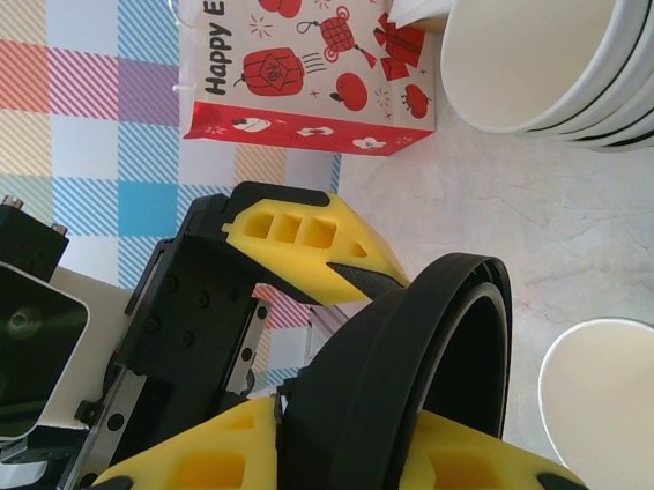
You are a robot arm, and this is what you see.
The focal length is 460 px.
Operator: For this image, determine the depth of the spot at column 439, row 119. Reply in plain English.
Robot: The range from the camera to the spot at column 439, row 119 is 501mm.
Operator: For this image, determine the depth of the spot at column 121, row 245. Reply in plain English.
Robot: The range from the camera to the spot at column 121, row 245 is 707mm.
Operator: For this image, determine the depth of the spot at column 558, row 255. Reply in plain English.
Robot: The range from the camera to the spot at column 558, row 255 is 357mm.
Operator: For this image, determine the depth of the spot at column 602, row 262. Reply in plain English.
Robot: The range from the camera to the spot at column 602, row 262 is 322mm.
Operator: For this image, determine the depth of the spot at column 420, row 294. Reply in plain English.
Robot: The range from the camera to the spot at column 420, row 294 is 76mm.
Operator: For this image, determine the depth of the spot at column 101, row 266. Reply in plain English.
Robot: The range from the camera to the spot at column 101, row 266 is 704mm.
